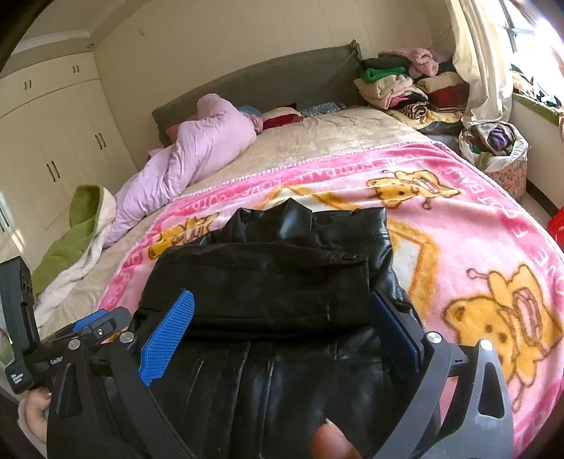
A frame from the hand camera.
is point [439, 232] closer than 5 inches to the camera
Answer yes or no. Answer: No.
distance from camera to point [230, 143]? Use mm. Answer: Around 1022 millimeters.
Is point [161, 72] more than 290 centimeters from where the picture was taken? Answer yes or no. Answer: No.
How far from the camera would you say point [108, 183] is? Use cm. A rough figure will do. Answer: Around 195 centimeters.
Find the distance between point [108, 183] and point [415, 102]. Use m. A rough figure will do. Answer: Around 3.15 meters.
